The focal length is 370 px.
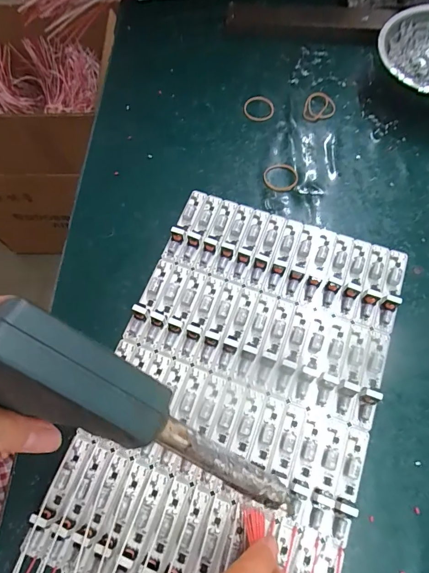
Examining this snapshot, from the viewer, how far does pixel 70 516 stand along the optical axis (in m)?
0.234

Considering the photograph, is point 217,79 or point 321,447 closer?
point 321,447

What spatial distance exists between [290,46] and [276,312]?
295mm

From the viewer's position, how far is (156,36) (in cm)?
47.6

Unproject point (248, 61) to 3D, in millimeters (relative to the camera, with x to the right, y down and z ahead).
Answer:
(36, -245, 409)

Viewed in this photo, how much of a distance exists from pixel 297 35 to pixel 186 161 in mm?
186

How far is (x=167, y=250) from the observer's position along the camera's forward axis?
313 millimetres

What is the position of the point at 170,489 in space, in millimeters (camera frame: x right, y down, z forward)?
(-29, 136, 240)

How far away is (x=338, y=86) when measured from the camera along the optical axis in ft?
1.275

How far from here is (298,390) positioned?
0.866 ft

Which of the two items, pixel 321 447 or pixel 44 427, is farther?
pixel 321 447

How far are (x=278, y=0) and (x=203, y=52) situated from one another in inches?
3.86

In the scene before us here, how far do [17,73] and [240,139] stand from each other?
82.9 cm

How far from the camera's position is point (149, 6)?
457 mm

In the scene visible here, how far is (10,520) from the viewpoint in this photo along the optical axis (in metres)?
0.238

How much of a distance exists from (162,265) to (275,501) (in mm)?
194

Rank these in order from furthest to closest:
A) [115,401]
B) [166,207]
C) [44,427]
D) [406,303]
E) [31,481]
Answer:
[166,207] → [406,303] → [31,481] → [44,427] → [115,401]

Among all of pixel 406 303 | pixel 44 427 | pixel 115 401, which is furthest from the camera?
pixel 406 303

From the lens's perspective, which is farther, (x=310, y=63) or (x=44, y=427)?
(x=310, y=63)

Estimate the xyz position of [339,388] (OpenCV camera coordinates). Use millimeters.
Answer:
(90, 73, 261)

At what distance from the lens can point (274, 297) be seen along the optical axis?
0.296 m

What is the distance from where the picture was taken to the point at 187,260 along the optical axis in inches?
12.24

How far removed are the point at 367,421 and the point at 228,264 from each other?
157 millimetres
